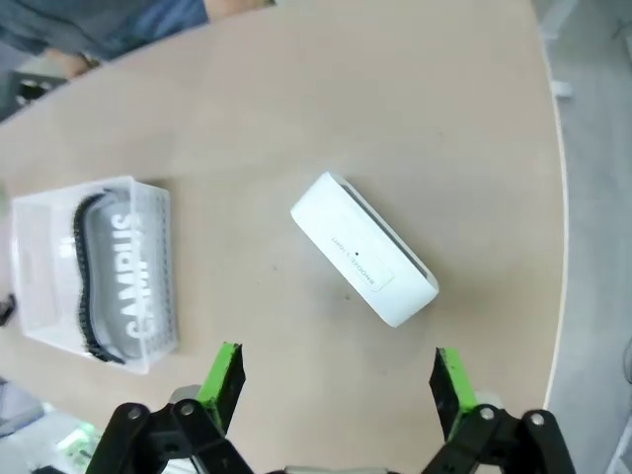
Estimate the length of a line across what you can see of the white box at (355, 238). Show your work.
Actual size ≈ 13.3 cm
Edges: (309, 187), (419, 310)
Size in pixels = sqrt((419 - 309)^2 + (310 - 187)^2) = 165 px
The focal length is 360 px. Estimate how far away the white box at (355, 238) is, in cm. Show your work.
Distance from the camera = focal length * actual size / size in pixels = 360 * 13.3 / 165 = 29.0 cm
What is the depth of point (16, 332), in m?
0.54
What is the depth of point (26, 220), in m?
0.42
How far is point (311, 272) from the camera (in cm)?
36.1
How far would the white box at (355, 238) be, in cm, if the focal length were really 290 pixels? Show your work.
Distance from the camera = focal length * actual size / size in pixels = 290 * 13.3 / 165 = 23.4 cm
